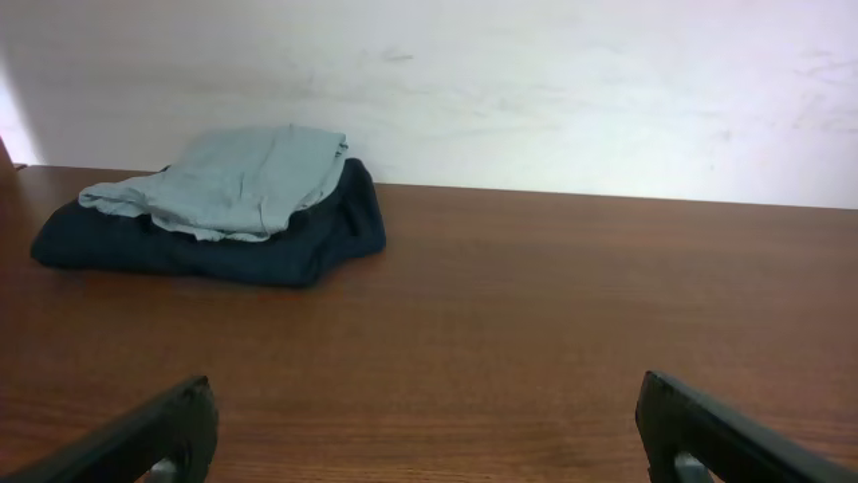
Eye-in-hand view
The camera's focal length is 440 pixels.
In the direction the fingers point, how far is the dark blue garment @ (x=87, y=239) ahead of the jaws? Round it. 0.28 m
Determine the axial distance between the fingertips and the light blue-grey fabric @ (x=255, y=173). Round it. 0.35 m
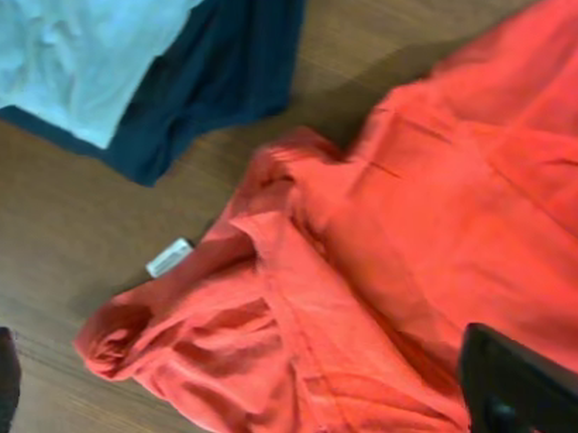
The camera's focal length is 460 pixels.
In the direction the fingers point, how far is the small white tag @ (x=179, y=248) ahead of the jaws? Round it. 0.19 m
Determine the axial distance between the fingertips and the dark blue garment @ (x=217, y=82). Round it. 0.21 m
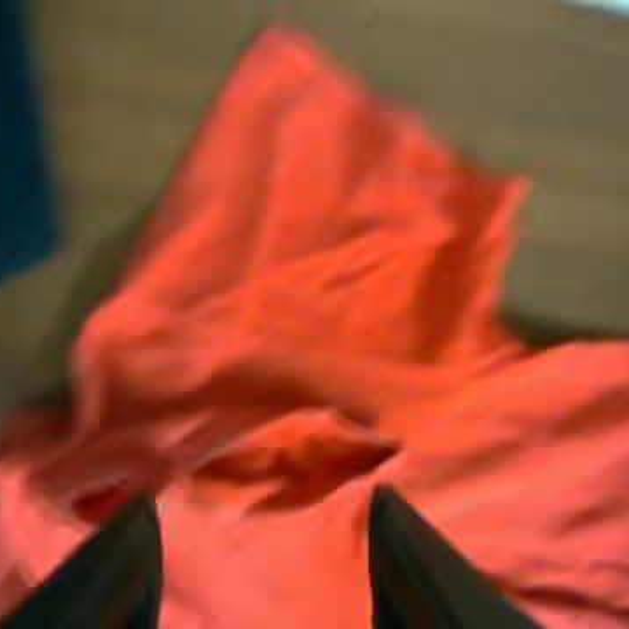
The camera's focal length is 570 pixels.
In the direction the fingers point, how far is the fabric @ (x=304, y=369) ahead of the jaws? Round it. 0.19 m
